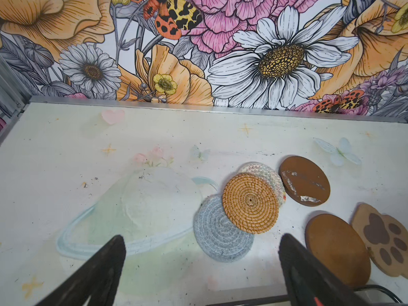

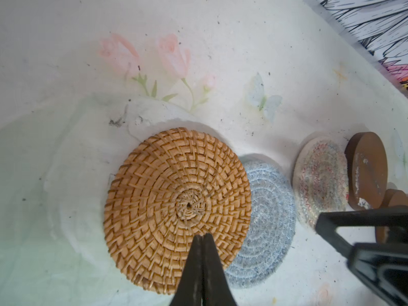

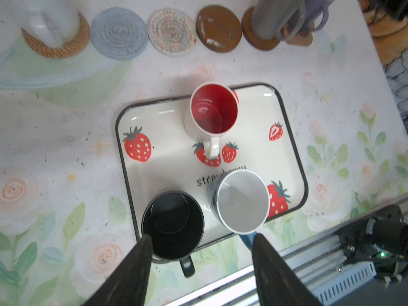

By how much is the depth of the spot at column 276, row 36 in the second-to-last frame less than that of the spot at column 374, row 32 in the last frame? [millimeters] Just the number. 388
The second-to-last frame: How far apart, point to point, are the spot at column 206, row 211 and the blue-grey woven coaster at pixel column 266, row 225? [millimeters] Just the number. 70
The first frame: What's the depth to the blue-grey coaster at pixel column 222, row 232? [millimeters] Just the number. 305
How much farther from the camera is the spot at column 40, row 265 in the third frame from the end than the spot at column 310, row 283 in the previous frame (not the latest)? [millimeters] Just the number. 49
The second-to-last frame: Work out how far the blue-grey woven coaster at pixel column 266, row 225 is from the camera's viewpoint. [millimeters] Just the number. 164
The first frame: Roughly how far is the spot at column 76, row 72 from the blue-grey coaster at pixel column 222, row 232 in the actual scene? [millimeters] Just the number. 468
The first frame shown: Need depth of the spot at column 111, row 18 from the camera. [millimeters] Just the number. 323
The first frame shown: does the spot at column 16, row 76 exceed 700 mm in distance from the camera No.
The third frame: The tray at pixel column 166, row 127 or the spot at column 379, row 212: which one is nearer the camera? tray at pixel column 166, row 127
